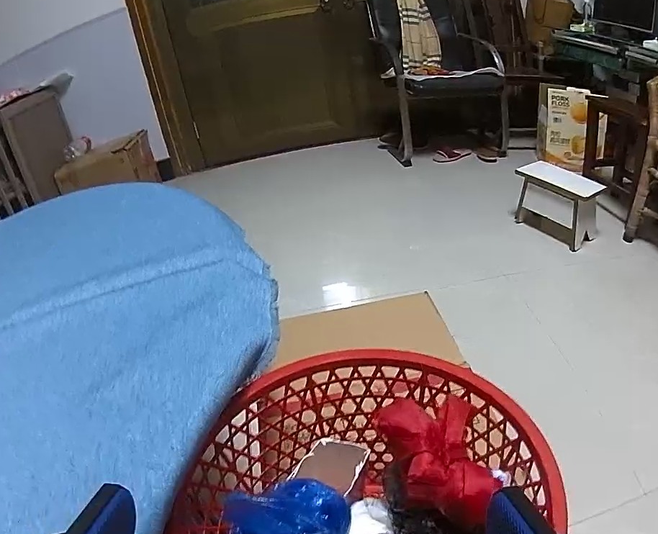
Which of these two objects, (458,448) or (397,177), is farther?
(397,177)

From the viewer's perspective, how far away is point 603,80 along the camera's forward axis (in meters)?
1.982

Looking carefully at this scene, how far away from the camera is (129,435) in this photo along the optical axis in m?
0.225

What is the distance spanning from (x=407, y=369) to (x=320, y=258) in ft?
4.098

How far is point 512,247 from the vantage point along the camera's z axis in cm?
147.7

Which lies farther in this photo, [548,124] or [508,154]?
[508,154]

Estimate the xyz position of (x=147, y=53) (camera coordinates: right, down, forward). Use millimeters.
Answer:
(-984, -1270, 2177)

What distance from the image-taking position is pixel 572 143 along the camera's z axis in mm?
1936

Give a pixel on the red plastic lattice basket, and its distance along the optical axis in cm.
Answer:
[537,449], 24.2 cm

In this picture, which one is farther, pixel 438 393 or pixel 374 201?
pixel 374 201

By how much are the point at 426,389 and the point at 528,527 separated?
0.245 m

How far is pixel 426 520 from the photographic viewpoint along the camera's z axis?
0.758 feet

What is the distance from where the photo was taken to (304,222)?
1.809m

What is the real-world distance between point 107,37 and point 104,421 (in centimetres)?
258.8

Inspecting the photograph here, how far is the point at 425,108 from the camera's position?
2.519 m

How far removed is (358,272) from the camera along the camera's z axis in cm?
145.4

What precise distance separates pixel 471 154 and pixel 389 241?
3.414ft

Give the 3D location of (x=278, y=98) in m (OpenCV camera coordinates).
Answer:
(-0.286, -1.019, 2.515)
